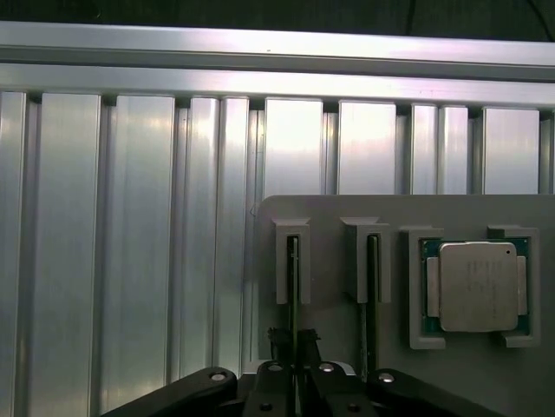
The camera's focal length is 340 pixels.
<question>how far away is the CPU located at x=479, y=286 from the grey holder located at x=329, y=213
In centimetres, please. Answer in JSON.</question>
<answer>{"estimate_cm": 7.9}</answer>
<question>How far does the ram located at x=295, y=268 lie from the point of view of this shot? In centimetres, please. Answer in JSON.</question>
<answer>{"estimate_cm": 15.1}</answer>
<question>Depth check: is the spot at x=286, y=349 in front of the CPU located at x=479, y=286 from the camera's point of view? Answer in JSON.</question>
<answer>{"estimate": true}</answer>
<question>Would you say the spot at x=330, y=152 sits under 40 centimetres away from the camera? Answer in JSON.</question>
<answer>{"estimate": true}</answer>
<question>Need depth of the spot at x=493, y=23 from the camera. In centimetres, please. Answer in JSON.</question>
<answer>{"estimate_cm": 104.6}</answer>
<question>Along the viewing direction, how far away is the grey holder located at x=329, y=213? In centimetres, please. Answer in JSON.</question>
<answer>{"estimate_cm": 17.6}</answer>
